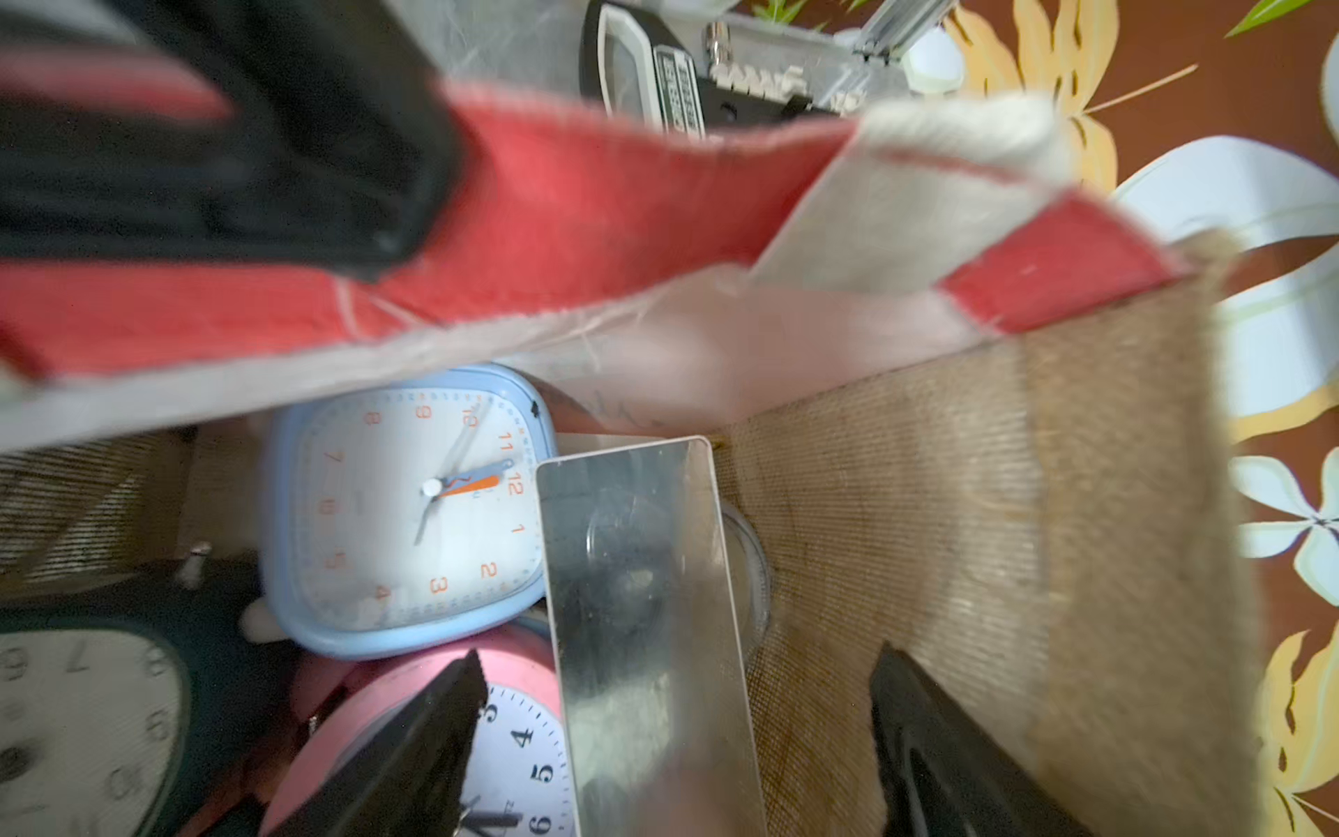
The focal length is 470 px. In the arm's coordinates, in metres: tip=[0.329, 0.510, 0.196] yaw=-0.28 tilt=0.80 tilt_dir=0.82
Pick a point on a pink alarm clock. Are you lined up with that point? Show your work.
Pink alarm clock: pixel (522, 746)
Going straight down, the gripper lands at: (566, 616)
Error right in the image: about -0.013 m
Error up in the image: about -0.037 m
Image right, in the arm's axes = (cos(yaw), sin(yaw)) = (cos(-0.28), sin(-0.28)) = (0.961, -0.276)
Image up, in the arm's axes = (-sin(yaw), cos(yaw)) = (0.276, 0.961)
Move = error right * image right + error up * image up = -0.013 * (0.961, -0.276) + (-0.037) * (0.276, 0.961) = (-0.023, -0.032) m
Target = tip + move = (0.329, 0.510) + (-0.023, -0.032) = (0.306, 0.478) m
Distance to move = sqrt((-0.023)^2 + (-0.032)^2) = 0.039 m
Lined up (within 0.02 m)? 0.039 >= 0.02, so no
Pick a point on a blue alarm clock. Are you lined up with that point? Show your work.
Blue alarm clock: pixel (414, 508)
Going straight down, the gripper lands at: (566, 616)
Error right in the image: about -0.054 m
Error up in the image: about 0.035 m
Image right, in the arm's axes = (cos(yaw), sin(yaw)) = (cos(-0.28), sin(-0.28)) = (0.961, -0.276)
Image up, in the arm's axes = (-sin(yaw), cos(yaw)) = (0.276, 0.961)
Move = error right * image right + error up * image up = -0.054 * (0.961, -0.276) + 0.035 * (0.276, 0.961) = (-0.042, 0.049) m
Target = tip + move = (0.329, 0.510) + (-0.042, 0.049) = (0.287, 0.559) m
Distance to move = sqrt((-0.042)^2 + 0.049^2) = 0.065 m
Lined up (within 0.02 m)? 0.065 >= 0.02, so no
